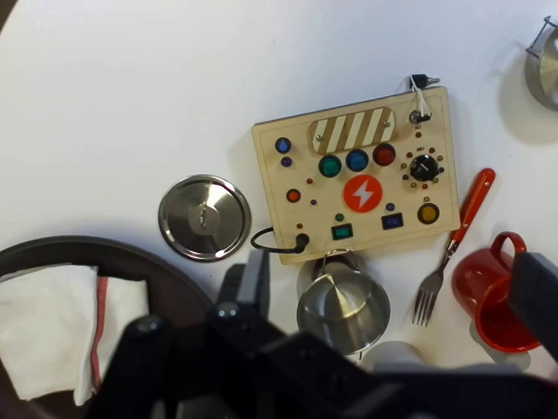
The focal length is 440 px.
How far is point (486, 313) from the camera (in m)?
0.474
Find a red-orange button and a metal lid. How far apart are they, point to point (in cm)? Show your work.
Red-orange button: at (293, 194), depth ≈ 44.4 cm
Metal lid: at (204, 215), depth ≈ 48.1 cm
Gap in the image plane ≈ 10.0 cm
Depth gap = 48.1 - 44.4 = 3.7 cm
Total distance = √(gap in the image plane² + depth gap²) = √(10.0² + 3.7²) = 10.7 cm
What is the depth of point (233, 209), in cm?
48.0
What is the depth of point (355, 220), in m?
0.449
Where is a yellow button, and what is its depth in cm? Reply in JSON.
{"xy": [429, 209], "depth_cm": 45.0}
